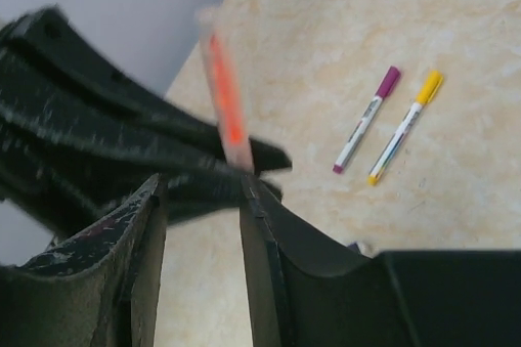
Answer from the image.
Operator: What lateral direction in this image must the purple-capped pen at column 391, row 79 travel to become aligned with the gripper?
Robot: Left.
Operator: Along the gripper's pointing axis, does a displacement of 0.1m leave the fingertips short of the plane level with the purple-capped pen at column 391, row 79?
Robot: Yes.
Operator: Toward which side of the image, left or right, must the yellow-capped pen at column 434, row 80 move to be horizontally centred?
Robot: Left.
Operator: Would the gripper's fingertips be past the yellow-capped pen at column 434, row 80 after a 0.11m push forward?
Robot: No.
